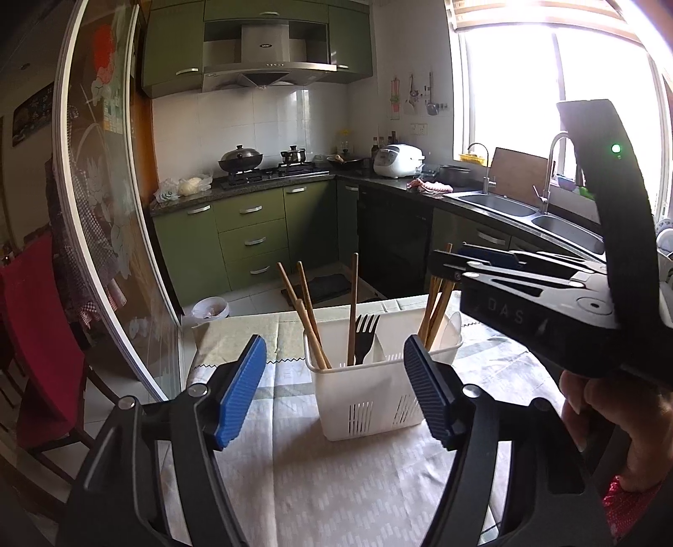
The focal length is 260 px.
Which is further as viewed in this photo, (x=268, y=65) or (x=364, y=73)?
(x=364, y=73)

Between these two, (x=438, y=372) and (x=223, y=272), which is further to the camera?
(x=223, y=272)

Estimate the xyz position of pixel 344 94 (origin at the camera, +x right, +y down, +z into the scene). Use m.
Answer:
(0.092, -1.686, 1.986)

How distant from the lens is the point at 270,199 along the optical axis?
1.600m

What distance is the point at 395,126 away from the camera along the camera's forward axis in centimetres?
174.4

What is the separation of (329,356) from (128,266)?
102.3 centimetres

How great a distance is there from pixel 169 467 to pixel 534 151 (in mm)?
1845

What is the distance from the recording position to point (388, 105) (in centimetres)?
171.7

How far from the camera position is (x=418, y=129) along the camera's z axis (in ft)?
5.196

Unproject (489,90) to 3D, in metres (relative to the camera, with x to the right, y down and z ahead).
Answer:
(0.982, -1.174, 1.094)

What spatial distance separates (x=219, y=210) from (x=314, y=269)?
0.867m

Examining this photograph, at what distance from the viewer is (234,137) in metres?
1.737

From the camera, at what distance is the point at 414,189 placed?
45.43 inches

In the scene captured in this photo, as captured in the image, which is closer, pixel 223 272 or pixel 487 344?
pixel 487 344

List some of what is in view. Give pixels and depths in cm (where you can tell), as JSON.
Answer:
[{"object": "cloth-covered worktop", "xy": [320, 480], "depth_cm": 23.1}, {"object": "black fork", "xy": [365, 336], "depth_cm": 26.1}, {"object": "sink", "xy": [496, 206]}, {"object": "white caddy", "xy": [379, 391], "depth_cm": 22.3}]

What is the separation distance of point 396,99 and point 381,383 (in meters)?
2.095

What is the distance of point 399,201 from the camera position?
1.254 metres

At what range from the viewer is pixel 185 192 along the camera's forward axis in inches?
57.31
